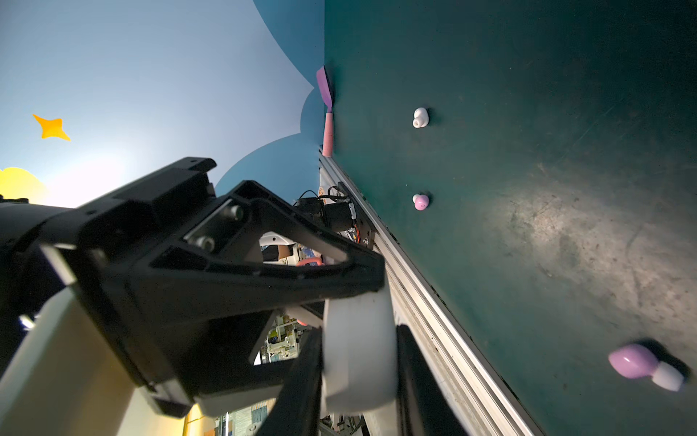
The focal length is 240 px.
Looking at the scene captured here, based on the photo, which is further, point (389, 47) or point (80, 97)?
point (80, 97)

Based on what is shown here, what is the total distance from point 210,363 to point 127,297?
51mm

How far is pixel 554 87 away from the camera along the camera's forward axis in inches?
6.69

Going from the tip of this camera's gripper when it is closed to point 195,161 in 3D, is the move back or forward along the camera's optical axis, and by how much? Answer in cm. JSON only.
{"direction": "forward", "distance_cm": 2.5}

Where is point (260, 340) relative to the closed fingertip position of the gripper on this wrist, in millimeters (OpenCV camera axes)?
(-43, 14, 25)

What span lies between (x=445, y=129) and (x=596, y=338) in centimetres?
20.1

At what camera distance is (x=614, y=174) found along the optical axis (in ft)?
0.482

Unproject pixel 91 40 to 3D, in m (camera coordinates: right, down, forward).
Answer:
(-0.538, -0.305, 0.504)

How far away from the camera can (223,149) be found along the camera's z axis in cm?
70.6

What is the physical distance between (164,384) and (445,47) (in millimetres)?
318

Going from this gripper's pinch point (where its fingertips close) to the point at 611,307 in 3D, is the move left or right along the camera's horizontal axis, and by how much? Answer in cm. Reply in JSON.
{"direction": "right", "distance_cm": 16.7}

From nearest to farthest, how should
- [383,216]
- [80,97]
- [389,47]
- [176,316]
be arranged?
[176,316], [389,47], [383,216], [80,97]

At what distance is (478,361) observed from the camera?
266 mm

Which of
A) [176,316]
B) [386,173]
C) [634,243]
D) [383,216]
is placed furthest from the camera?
[383,216]

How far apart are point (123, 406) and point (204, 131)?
0.693m

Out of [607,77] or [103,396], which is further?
[607,77]

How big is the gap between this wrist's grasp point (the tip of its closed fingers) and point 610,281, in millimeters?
177

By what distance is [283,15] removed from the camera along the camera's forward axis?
589 millimetres

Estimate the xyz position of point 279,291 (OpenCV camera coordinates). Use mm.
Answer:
(-24, 28, 80)

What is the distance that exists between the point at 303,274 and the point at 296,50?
0.683 meters

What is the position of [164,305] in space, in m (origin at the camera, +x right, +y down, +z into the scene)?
(-0.059, 0.031, 0.077)

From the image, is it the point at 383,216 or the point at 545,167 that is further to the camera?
the point at 383,216

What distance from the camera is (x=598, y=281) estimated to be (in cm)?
16.1

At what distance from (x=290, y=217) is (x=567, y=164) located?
18.8cm

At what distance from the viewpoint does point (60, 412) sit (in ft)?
0.243

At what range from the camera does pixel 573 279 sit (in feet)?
0.573

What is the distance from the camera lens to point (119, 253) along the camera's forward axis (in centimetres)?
7.9
